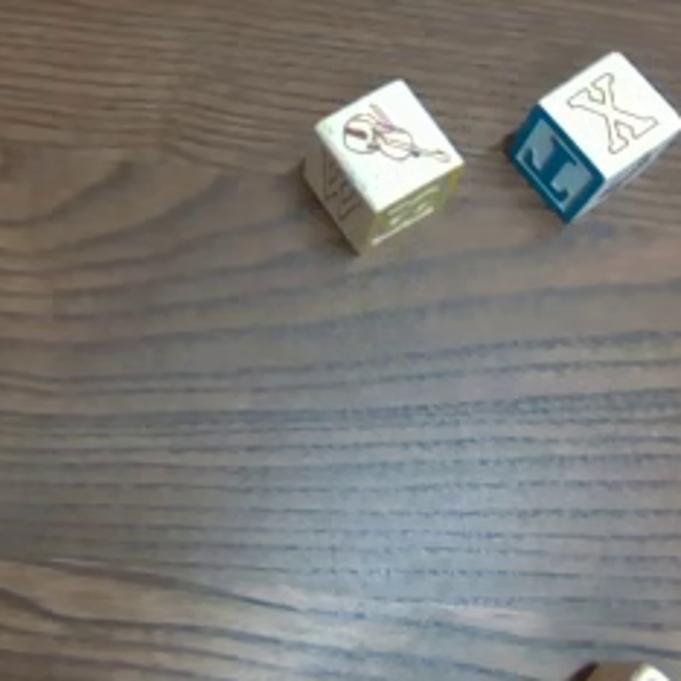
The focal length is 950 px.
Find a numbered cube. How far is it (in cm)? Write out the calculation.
Location: (603, 126)
Endpoints: (558, 91), (630, 182)
Span in the image = √((630 − 558)² + (182 − 91)²) = 116 px
Real span ≈ 3.2 cm
Distance = focal length × real span ÷ span in the image = 950 × 3.2 ÷ 116 = 26.2 cm
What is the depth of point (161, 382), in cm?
26.7
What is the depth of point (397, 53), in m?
0.300
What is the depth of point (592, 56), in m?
0.303
